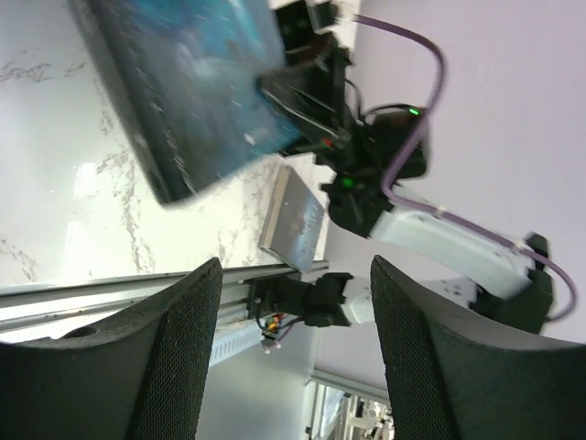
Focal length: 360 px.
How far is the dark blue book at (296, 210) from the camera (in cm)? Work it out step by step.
True size ≈ 15.4 cm
Edge pixels: (283, 261), (304, 183)
Apparent size = √((304 - 283)² + (261 - 183)²) = 81 px
Depth = focal length · true size / apparent size = 360 · 15.4 / 81 = 68.4 cm
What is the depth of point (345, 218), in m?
0.41
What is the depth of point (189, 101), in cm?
18.0
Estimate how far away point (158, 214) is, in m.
0.38
